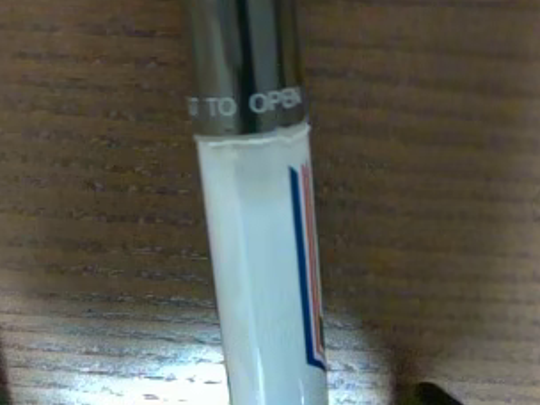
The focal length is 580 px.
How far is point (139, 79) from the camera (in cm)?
8.2
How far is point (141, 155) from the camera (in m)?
0.086
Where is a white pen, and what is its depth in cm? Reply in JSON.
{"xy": [249, 98], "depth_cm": 7.0}
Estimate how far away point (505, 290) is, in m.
0.093
